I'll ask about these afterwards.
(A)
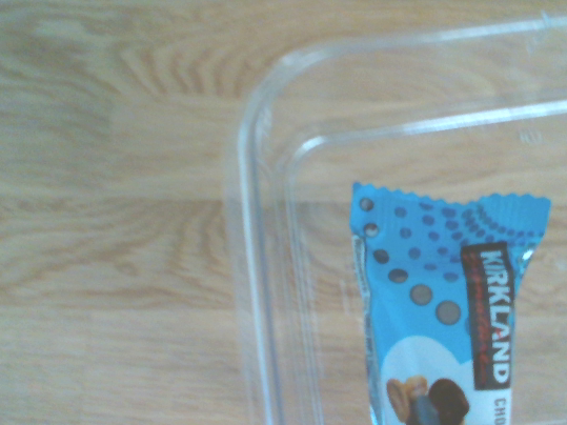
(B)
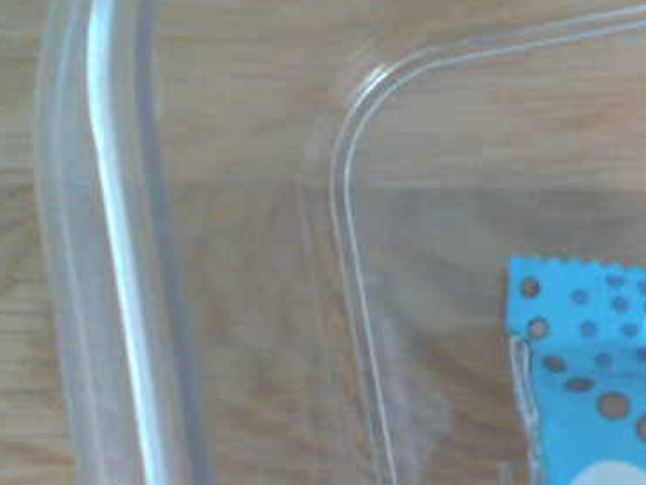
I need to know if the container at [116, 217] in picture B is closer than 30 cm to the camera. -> yes
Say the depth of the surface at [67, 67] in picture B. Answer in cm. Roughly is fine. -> 18 cm
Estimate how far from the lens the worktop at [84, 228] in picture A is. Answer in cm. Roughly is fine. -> 28 cm
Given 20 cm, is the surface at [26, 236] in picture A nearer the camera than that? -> no
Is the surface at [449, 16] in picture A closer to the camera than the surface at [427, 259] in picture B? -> no
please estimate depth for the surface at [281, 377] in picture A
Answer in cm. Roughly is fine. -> 27 cm
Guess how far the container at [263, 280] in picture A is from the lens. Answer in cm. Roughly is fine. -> 28 cm
